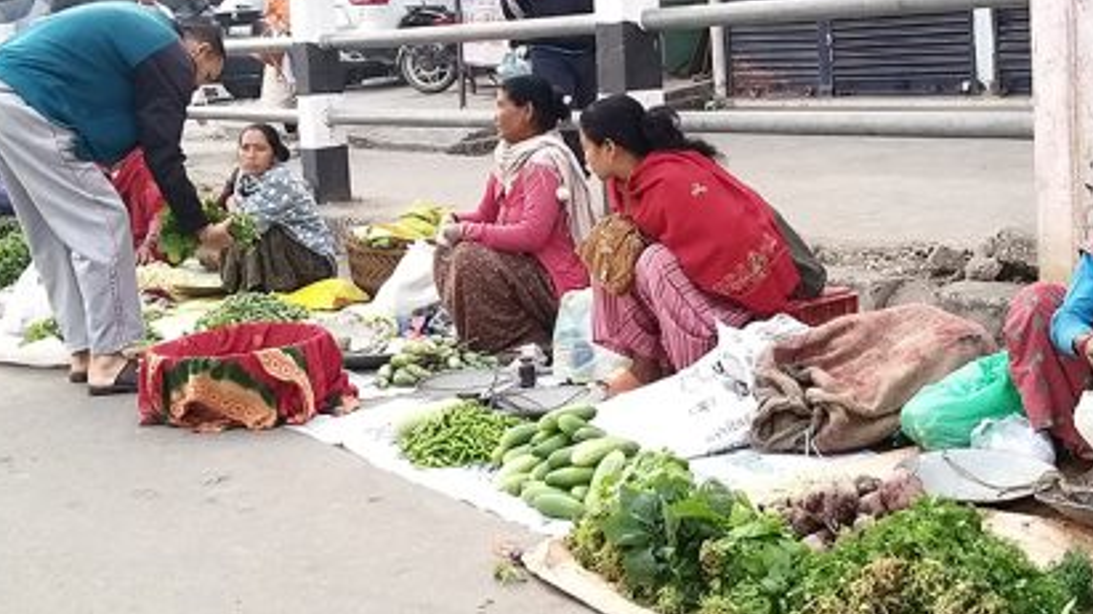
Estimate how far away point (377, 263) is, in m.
7.47
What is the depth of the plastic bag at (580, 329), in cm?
578.9
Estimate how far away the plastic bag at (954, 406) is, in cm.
445.7
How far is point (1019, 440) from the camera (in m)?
4.24
